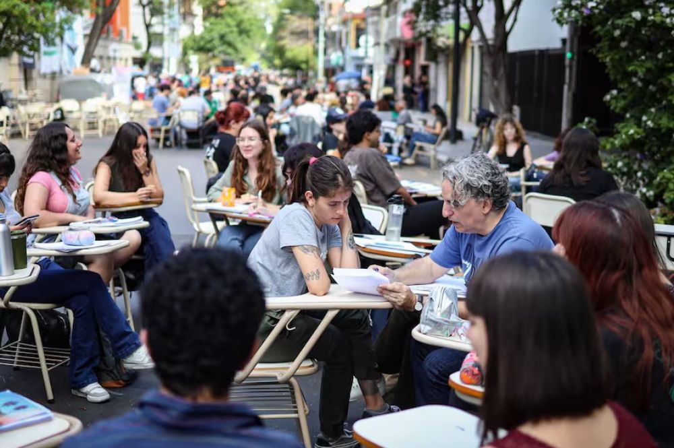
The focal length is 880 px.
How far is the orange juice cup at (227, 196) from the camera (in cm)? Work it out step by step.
Endpoints: (228, 187), (228, 206)
True size: about 15.0 cm
Size in the image = 206 - 187 = 19 px
Distance from the camera = focal length * true size / size in the image = 880 * 15.0 / 19 = 694.7 cm
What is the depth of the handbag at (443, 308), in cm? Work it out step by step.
Endpoints: (441, 285), (441, 336)
True size: about 20.0 cm
Size in the image = 336 - 285 = 51 px
Distance from the camera = focal length * true size / size in the image = 880 * 20.0 / 51 = 345.1 cm
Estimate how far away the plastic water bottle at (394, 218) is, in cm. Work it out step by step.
Endpoints: (396, 194), (393, 241)
True size: about 32.5 cm
Size in the image = sqrt((396 - 393)^2 + (241 - 194)^2) = 47 px
Distance from the camera = focal length * true size / size in the image = 880 * 32.5 / 47 = 608.5 cm
